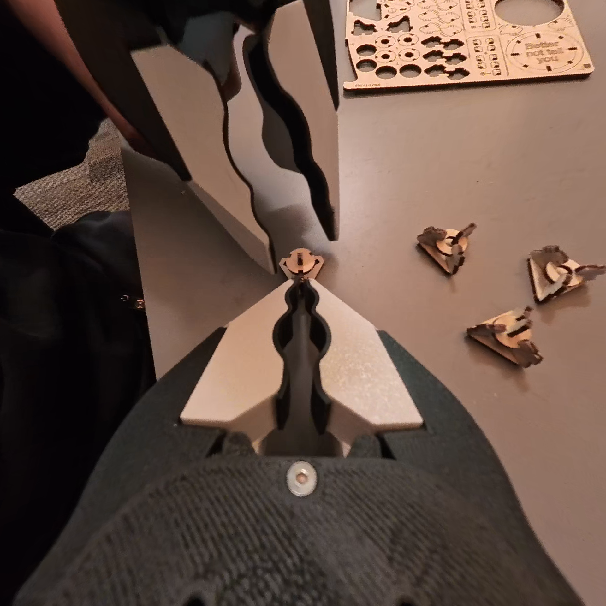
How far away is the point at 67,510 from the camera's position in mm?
183

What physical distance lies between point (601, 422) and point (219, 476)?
0.591 feet

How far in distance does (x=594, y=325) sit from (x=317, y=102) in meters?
0.187

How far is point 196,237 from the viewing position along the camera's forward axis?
189 millimetres

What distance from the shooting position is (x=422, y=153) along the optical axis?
189 millimetres

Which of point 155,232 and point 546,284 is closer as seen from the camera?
point 546,284

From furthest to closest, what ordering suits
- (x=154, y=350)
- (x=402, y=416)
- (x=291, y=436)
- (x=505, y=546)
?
1. (x=154, y=350)
2. (x=291, y=436)
3. (x=402, y=416)
4. (x=505, y=546)

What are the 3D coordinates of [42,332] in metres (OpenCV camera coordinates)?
(-0.186, 0.021, 0.181)

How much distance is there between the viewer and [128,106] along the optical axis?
9.0 centimetres

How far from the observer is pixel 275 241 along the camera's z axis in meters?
0.180

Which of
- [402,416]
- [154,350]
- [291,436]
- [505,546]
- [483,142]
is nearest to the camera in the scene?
[505,546]

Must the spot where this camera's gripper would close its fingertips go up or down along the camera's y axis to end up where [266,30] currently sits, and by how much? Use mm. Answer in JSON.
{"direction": "up", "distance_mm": 96}

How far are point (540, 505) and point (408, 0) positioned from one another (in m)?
0.405

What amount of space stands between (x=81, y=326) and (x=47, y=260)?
6.2cm

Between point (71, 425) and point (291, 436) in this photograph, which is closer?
point (291, 436)

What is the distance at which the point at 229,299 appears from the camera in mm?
170

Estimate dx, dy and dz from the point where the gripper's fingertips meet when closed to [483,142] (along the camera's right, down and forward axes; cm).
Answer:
(13.2, -10.3, 3.3)

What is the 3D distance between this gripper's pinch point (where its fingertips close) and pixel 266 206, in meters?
0.075

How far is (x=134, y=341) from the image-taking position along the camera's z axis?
25.0 cm

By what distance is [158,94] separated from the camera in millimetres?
92

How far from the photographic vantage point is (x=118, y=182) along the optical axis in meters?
1.207

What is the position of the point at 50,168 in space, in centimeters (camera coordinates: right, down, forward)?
(-23.3, -12.4, 23.4)

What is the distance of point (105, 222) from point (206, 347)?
0.340 meters

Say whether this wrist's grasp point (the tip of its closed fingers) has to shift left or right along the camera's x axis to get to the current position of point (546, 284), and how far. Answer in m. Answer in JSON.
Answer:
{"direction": "right", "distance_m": 0.140}

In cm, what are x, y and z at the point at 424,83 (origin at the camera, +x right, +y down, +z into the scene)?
(9.9, -17.8, 20.6)

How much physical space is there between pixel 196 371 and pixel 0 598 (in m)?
0.240
